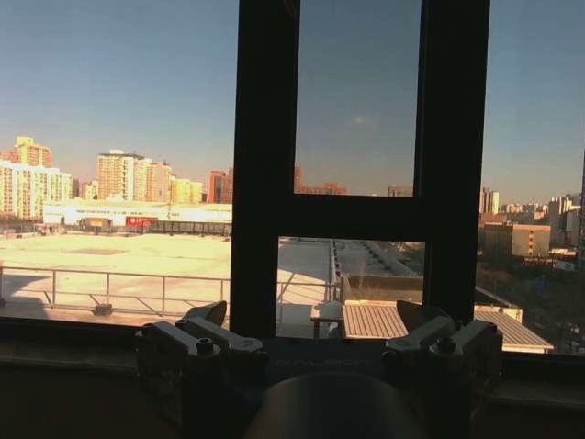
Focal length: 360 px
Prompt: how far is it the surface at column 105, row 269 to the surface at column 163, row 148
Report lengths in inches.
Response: About 15.2 inches.

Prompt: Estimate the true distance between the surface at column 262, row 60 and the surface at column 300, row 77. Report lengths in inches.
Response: About 4.4 inches.

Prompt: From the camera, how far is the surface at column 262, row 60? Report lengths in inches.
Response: About 38.0 inches.

